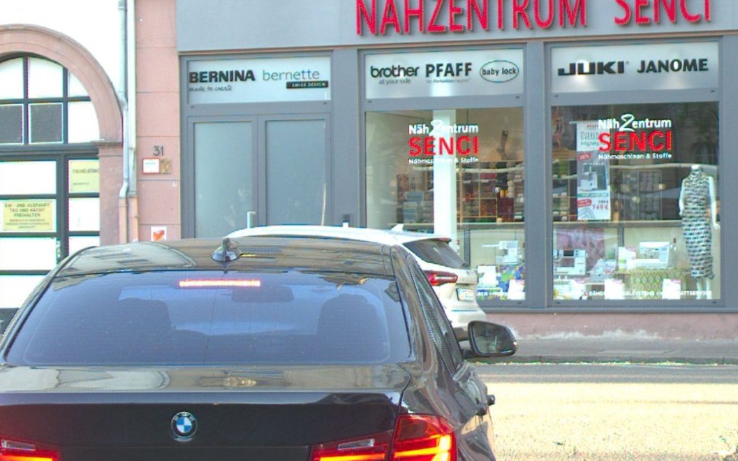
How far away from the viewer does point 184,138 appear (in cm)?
3030

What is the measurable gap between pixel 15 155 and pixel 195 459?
25.1m

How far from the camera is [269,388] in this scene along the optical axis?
6.85 metres

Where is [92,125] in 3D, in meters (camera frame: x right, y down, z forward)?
(-3.57, -1.35, 31.05)

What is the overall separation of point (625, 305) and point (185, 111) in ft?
20.4

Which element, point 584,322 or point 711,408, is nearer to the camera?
point 711,408

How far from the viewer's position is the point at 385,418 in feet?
22.3

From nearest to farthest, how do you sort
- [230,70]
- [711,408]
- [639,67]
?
[711,408], [639,67], [230,70]

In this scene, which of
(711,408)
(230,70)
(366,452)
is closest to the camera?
(366,452)

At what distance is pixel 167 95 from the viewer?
30.4 metres

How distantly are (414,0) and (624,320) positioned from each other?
4.63 meters

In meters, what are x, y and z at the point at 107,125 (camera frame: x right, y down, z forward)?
(-3.37, -1.35, 31.02)

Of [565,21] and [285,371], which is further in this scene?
[565,21]

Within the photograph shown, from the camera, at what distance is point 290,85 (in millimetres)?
29967

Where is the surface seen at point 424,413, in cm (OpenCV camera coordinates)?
(16, 53, 691)

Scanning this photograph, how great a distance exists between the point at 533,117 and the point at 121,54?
18.5ft

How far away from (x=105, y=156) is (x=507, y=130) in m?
5.46

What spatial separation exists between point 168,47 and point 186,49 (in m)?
0.24

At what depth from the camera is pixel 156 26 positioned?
30.4m

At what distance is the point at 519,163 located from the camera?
105 feet

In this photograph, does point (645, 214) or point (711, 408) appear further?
point (645, 214)

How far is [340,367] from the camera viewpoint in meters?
6.97

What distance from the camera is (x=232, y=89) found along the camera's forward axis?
30.3 meters
